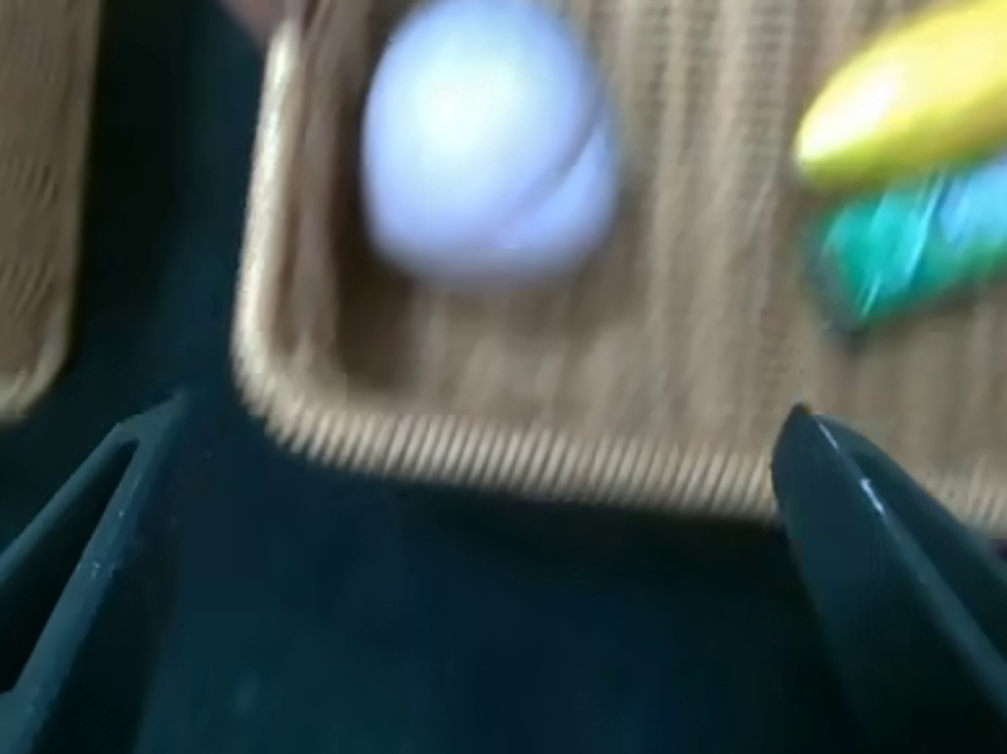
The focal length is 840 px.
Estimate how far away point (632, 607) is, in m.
0.239
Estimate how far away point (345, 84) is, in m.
0.206
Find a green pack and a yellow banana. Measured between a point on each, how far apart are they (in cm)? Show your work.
Green pack: at (966, 224), depth ≈ 21.3 cm
Yellow banana: at (990, 68), depth ≈ 20.0 cm
Offset in the image plane ≈ 3.4 cm
Depth offset = 21.3 - 20.0 = 1.3 cm
Distance = √(offset in the image plane² + depth offset²) = √(3.4² + 1.3²) = 3.6 cm
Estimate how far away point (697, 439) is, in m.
0.234
